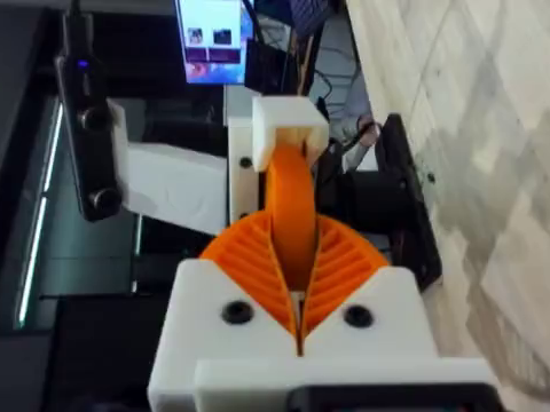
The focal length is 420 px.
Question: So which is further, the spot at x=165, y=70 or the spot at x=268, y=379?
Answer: spot at x=165, y=70

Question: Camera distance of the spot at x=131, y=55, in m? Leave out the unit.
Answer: 3.81

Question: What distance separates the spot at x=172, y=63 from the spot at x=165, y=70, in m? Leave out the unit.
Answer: 0.09

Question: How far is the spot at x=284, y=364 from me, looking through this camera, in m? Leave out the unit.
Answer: 0.11

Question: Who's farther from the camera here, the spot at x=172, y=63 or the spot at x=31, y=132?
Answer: spot at x=172, y=63

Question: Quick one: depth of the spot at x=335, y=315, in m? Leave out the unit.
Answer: 0.14

